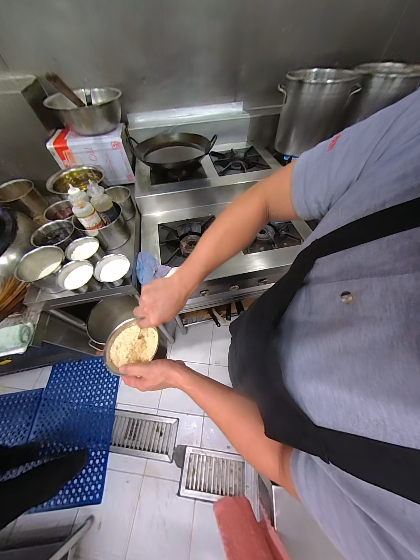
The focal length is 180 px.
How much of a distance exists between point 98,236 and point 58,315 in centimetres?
36.0

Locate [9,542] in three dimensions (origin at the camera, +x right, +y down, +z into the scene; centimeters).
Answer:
(-90.7, 118.9, 81.2)

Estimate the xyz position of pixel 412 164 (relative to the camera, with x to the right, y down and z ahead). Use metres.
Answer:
(0.174, -0.099, 0.154)

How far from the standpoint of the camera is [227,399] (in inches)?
13.25

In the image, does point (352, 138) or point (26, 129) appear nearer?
point (352, 138)

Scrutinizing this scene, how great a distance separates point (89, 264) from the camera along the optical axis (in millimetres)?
665

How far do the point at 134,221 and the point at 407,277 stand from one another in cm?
98.0

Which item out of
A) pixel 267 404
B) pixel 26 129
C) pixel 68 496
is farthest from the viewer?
pixel 68 496

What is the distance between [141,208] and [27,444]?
1.527m

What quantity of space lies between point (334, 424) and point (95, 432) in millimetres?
1495

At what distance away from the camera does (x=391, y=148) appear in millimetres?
169

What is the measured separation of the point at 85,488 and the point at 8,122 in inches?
73.60

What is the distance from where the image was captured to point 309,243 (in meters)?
0.244

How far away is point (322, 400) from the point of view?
0.566ft

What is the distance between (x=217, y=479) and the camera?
3.308 feet

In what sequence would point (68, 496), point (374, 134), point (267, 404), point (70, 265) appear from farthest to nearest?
1. point (68, 496)
2. point (70, 265)
3. point (267, 404)
4. point (374, 134)

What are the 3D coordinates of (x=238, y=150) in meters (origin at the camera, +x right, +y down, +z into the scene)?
(0.181, -0.819, 1.130)

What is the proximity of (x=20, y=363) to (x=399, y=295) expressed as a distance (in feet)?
4.229

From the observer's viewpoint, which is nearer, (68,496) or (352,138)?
(352,138)

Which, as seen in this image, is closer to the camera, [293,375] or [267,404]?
[293,375]

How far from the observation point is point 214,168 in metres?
1.066

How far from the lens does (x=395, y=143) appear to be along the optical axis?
16.7 centimetres

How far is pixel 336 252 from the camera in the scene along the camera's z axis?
7.61 inches
